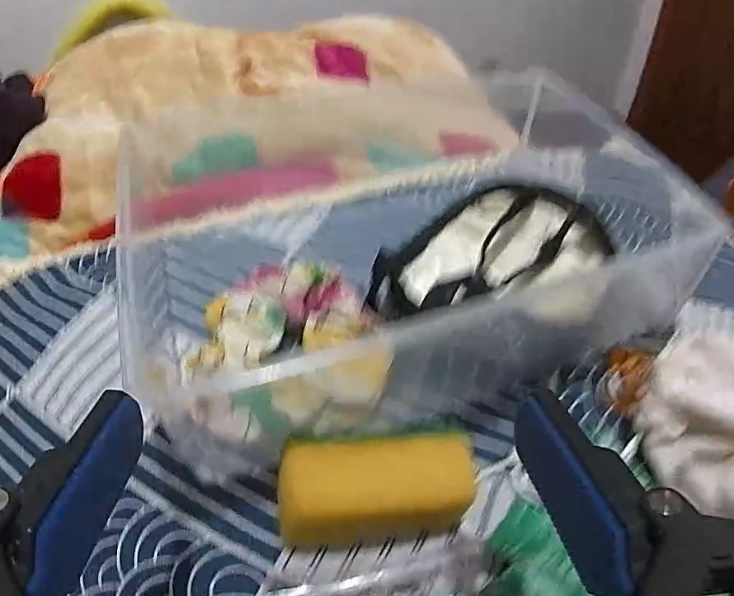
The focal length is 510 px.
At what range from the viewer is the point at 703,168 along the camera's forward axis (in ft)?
5.850

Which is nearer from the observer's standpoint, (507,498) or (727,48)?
(507,498)

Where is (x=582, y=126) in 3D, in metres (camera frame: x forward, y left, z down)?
(0.271, -0.130, -0.099)

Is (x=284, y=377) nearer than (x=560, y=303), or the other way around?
(x=284, y=377)

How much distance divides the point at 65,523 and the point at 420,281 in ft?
0.592

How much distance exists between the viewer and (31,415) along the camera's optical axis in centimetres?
19.2

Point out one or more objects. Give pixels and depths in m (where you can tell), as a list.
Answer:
- blue wave-patterned bedspread [132,566]: 0.156 m
- yellow sponge [378,484]: 0.154 m
- clear plastic bin [643,269]
- crumpled floral cloth [279,312]: 0.214 m

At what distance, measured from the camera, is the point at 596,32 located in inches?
71.22

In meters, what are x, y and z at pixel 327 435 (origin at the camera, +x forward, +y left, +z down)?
(0.169, 0.013, 0.047)

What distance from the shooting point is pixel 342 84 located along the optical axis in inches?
26.01

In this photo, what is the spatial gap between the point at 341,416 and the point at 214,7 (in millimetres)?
1443

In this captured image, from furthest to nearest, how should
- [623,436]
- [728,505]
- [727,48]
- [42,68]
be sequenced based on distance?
[727,48], [42,68], [623,436], [728,505]

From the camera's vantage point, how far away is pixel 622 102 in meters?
2.121

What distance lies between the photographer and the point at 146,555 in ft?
0.527

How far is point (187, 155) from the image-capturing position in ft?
0.802

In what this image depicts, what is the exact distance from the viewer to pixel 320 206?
0.982ft

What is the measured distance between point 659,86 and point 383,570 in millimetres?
2418

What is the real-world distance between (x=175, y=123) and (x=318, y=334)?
0.416 feet
